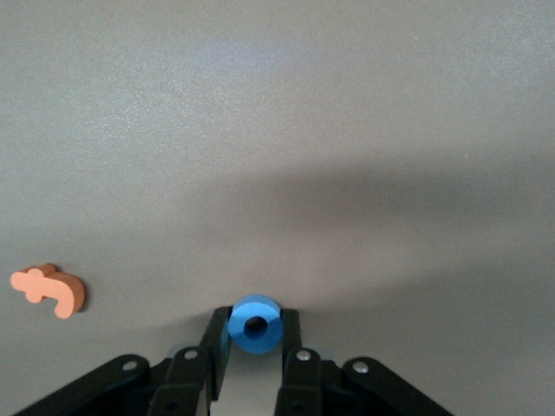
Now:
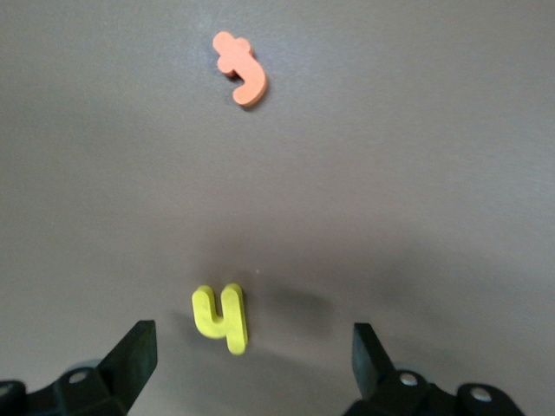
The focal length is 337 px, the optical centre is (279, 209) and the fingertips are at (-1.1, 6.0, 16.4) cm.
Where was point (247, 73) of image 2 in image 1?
[56, 292]
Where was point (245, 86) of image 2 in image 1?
[61, 303]
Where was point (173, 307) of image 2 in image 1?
out of view
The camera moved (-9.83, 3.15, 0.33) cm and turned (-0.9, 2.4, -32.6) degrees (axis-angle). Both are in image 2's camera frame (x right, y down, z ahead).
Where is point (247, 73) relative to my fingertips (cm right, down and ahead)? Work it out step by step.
Match in image 1: (56, 292)
Lens distortion: small
Corrected for the turn = (56, 292) rotated by (0.9, -2.4, 32.6) degrees = (27, 148)
Parallax in x = 27 − 247 = -220 px
Pixels from centre = 27 − 279 = -252 px
Depth = (focal length × move right − pixels from centre × move ahead) / parallax = (337 × (-9.83) − (-252) × 0.33) / (-220) = (-3312.71 − (-83.16)) / (-220) = -3229.55 / (-220) = 14.7 cm
Right of the camera = (x − centre x) × depth / focal length = (247 − 279) × 14.7 / 337 = -1.4 cm
Down from the camera = (y − centre y) × depth / focal length = (73 − 209) × 14.7 / 337 = -5.9 cm
From the fingertips = (right, down, depth) − fingertips = (-1.4, -5.9, 14.7) − (-1.1, 6.0, 16.4) = (-0.3, -11.9, -1.7) cm
Between the fingers? no
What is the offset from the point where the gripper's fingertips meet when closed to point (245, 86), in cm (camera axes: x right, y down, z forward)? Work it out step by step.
Match in image 1: (61, 303)
Lens distortion: small
Corrected for the turn = (61, 303) rotated by (0.9, -2.4, 32.6) degrees = (26, 161)
Parallax in x = 26 − 245 = -219 px
Pixels from centre = 26 − 279 = -253 px
Depth = (focal length × move right − pixels from centre × move ahead) / parallax = (337 × (-9.83) − (-253) × 0.33) / (-219) = (-3312.71 − (-83.49)) / (-219) = -3229.22 / (-219) = 14.7 cm
Right of the camera = (x − centre x) × depth / focal length = (245 − 279) × 14.7 / 337 = -1.5 cm
Down from the camera = (y − centre y) × depth / focal length = (86 − 209) × 14.7 / 337 = -5.4 cm
From the fingertips = (right, down, depth) − fingertips = (-1.5, -5.4, 14.7) − (-1.1, 6.0, 16.4) = (-0.4, -11.4, -1.7) cm
Between the fingers? no
